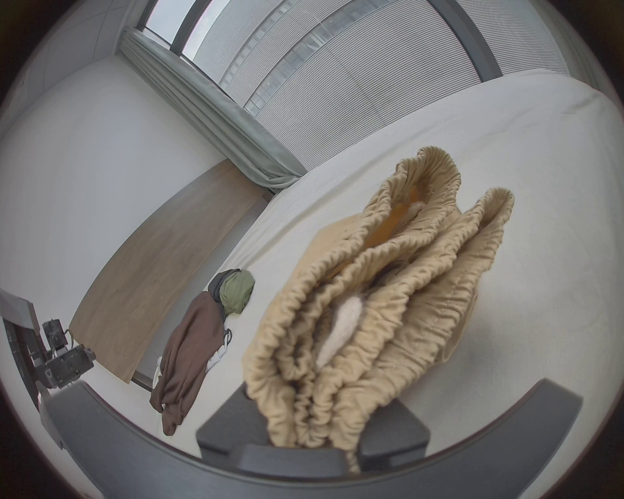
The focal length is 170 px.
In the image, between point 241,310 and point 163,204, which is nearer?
point 241,310

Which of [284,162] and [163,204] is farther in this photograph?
[284,162]

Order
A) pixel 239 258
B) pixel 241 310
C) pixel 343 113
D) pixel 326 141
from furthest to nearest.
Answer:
pixel 326 141 → pixel 343 113 → pixel 239 258 → pixel 241 310

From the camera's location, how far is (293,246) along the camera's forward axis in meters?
0.38

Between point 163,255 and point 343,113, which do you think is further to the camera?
point 343,113

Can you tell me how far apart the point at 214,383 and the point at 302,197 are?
63.1cm

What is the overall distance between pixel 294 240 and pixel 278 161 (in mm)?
871

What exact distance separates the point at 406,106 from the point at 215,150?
1298 millimetres

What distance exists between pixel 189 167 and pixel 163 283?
753 millimetres

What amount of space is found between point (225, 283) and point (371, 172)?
1.488ft

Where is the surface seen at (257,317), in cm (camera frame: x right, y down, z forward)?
(-9.7, 12.1, 28.4)

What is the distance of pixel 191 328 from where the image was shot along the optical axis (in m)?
0.35

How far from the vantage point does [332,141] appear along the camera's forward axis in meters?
0.96

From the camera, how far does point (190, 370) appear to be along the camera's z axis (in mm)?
252

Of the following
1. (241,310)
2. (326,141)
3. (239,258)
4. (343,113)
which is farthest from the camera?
(326,141)

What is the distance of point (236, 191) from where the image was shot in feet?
3.46

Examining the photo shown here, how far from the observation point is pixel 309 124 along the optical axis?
928 mm

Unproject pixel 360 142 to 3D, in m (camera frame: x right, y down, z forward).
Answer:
(0.248, -0.544, 0.745)

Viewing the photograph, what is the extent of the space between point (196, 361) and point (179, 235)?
2.457ft

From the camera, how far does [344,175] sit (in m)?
0.50

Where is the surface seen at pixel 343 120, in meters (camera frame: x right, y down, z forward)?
(0.191, -0.779, 0.848)

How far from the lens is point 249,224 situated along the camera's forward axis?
1.07 meters

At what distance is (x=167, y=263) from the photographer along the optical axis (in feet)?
2.25
